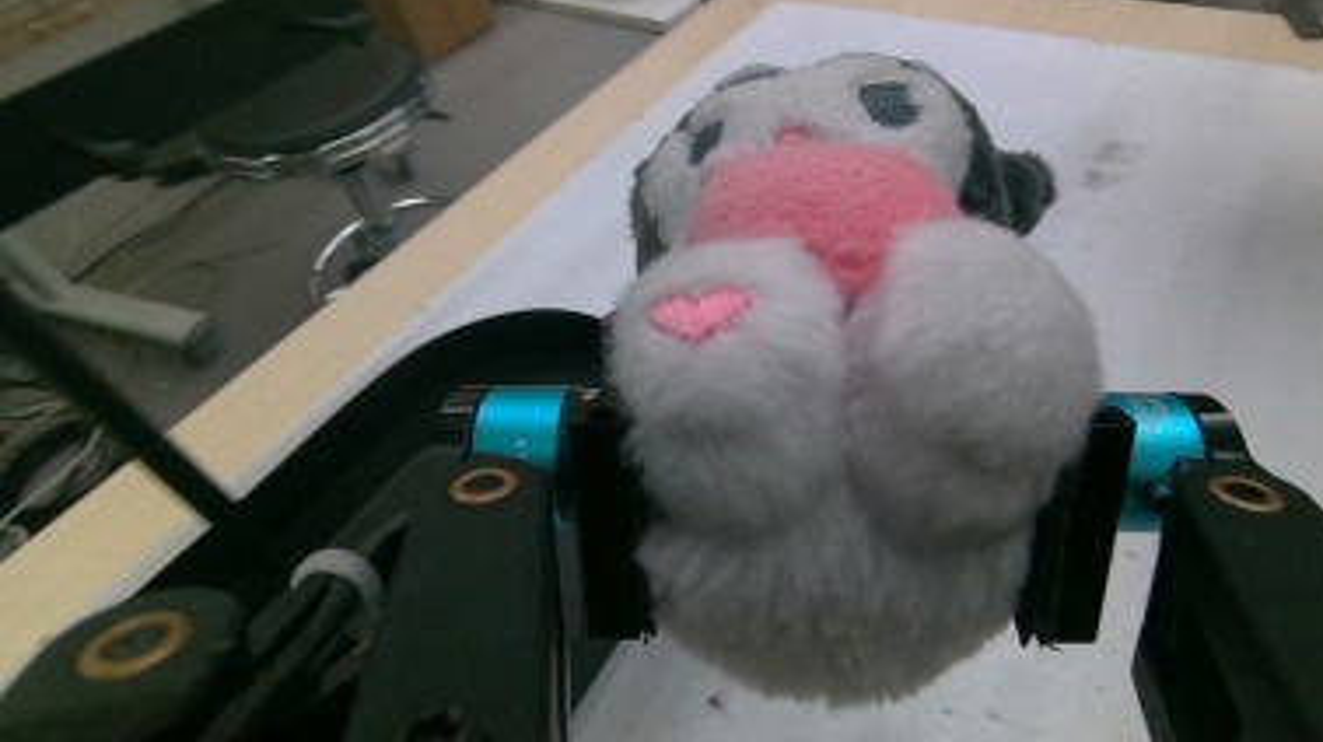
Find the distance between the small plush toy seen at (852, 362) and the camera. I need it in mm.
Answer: roughly 64 millimeters
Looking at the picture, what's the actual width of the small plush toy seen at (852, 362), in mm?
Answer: roughly 40 millimeters
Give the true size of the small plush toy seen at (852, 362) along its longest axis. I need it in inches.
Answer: roughly 2.7 inches
